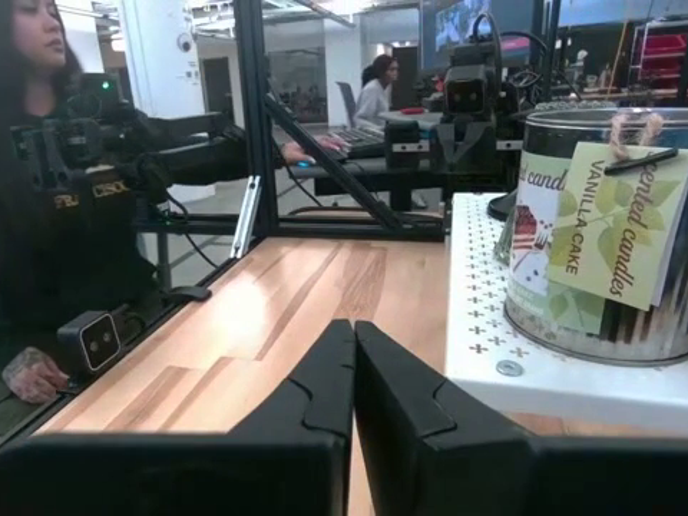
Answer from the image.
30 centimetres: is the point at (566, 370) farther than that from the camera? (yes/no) no
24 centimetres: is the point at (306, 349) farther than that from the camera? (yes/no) yes
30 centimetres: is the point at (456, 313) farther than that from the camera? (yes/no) no
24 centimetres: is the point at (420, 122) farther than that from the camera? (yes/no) yes
